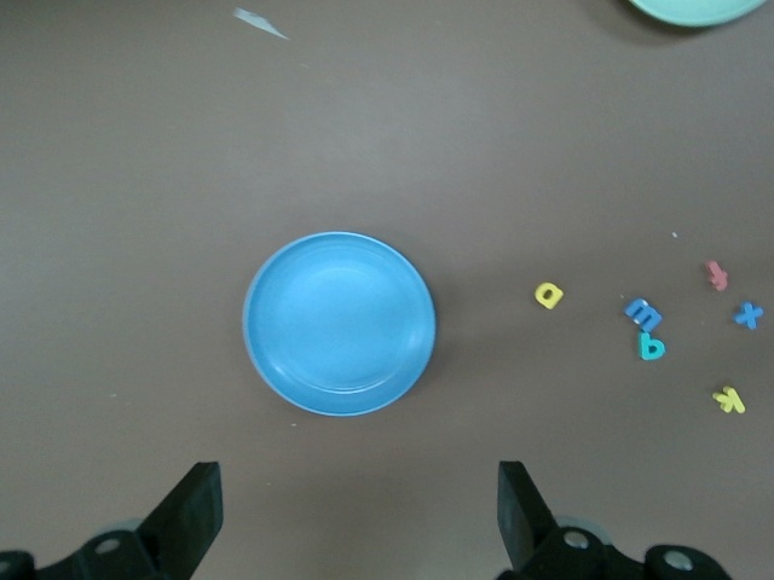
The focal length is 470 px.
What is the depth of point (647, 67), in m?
0.463
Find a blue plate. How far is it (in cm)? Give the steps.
Pixel: (340, 314)
Edges: (243, 323), (434, 323)
Apparent size = 434 - 243 = 191 px
Actual size ≈ 19.8 cm
Depth = focal length · actual size / apparent size = 470 · 19.8 / 191 = 48.7 cm
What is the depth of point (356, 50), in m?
0.461
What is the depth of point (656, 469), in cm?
54.0
